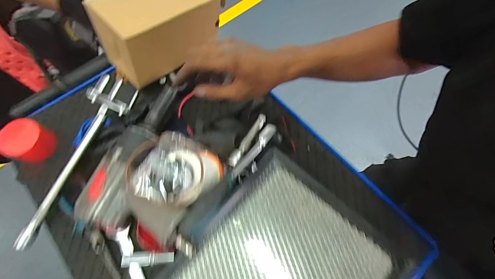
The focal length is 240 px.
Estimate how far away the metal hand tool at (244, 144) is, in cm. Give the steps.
Edge pixels: (265, 115), (229, 166)
True span across the view: about 11.3 cm
Apparent span = sqrt((265 - 229)^2 + (166 - 115)^2) = 62 px
Distance from the camera = focal length * true span / apparent span = 240 * 11.3 / 62 = 43.7 cm
